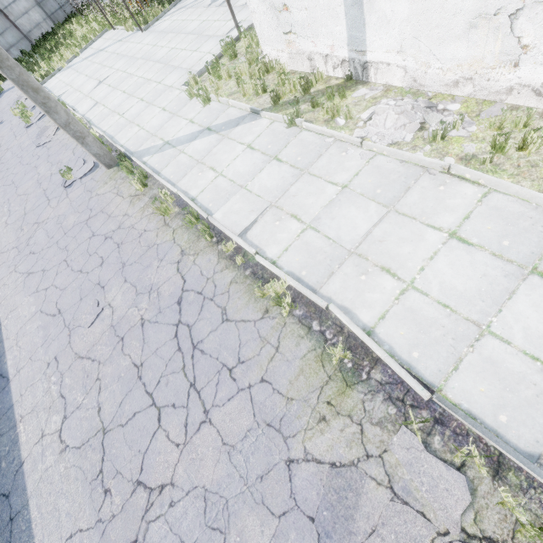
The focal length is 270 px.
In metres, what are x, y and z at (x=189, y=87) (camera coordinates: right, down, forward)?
(-2.67, -5.98, 8.84)

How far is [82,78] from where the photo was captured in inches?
593

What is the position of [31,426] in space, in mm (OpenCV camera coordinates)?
(-4518, 2918, 5117)

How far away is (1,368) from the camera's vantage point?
618 centimetres

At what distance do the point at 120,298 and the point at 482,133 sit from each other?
758 cm

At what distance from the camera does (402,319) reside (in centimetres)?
373

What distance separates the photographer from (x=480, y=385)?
312 centimetres

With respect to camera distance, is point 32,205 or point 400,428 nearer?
point 400,428

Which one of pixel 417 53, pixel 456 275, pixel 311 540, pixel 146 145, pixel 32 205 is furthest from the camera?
pixel 32 205

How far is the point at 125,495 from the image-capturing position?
3.94 meters

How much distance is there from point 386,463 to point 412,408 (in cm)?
69

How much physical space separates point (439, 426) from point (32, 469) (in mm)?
6439

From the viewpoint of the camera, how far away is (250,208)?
5691mm

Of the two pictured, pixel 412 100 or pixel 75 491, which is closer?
pixel 75 491

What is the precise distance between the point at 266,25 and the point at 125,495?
10.5 metres

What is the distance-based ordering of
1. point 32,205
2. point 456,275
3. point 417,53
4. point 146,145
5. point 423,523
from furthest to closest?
1. point 32,205
2. point 146,145
3. point 417,53
4. point 456,275
5. point 423,523

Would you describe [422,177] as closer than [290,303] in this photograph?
No

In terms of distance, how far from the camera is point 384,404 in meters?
3.35

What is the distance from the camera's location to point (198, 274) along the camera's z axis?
17.7ft

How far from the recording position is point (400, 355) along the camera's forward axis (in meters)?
3.54

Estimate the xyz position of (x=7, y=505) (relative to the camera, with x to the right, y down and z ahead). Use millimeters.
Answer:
(-4411, 3901, 4531)

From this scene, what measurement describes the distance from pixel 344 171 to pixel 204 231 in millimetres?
3012

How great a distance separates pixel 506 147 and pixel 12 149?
19461mm
